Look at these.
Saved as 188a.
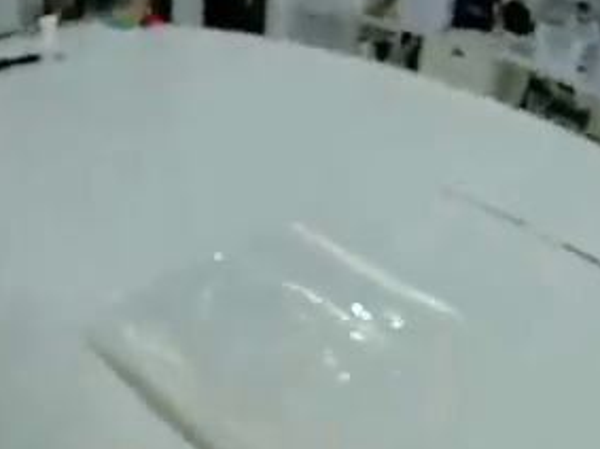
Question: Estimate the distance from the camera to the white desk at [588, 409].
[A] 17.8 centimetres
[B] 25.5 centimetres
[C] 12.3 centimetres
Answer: B

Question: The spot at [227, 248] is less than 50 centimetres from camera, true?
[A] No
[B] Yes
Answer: B

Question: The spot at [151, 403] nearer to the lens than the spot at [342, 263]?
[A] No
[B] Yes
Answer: B

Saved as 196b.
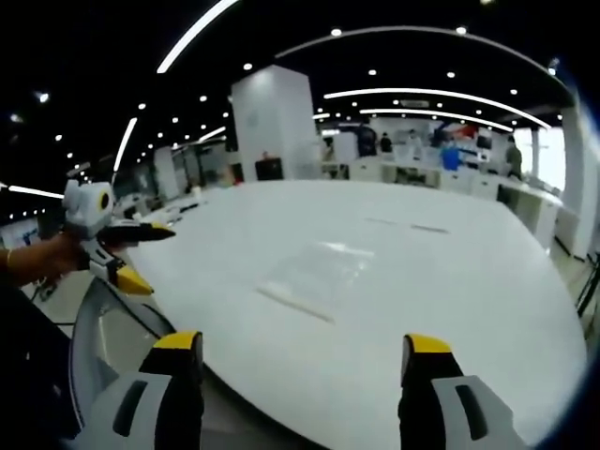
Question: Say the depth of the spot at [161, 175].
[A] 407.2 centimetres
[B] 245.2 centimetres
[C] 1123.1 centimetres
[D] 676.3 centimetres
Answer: A

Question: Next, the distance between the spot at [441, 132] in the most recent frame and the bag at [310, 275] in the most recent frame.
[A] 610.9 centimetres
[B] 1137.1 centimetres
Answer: A

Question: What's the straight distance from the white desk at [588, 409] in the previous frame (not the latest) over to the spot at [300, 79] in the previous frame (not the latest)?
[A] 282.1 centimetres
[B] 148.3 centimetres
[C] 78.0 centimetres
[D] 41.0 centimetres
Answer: C

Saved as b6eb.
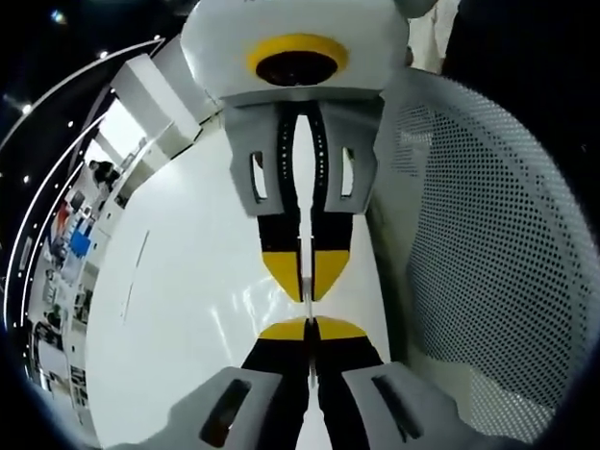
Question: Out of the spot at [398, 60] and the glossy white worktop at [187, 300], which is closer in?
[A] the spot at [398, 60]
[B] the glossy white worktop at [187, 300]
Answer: A

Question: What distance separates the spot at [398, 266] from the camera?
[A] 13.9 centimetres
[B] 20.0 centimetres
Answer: B

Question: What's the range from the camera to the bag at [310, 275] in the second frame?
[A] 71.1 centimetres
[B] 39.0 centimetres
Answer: B

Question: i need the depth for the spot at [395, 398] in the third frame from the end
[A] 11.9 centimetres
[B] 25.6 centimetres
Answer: B

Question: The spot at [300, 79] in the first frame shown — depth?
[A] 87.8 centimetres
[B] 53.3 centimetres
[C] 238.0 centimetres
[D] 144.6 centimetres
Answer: A

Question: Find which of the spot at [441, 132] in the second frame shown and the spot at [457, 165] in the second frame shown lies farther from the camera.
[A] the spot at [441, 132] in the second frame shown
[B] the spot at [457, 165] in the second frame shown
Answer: A

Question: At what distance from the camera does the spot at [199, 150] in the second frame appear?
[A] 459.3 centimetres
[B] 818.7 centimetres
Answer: A

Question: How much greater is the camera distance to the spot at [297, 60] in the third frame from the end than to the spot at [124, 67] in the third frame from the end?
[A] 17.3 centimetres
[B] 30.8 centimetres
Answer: A

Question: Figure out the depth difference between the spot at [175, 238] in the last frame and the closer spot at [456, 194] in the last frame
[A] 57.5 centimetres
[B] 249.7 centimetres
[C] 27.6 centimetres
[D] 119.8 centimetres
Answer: C

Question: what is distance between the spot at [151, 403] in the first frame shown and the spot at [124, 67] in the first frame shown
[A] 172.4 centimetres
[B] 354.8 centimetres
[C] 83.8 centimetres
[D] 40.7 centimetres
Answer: C

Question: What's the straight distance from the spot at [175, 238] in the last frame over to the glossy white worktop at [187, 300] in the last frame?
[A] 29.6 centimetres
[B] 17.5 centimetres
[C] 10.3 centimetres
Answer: B

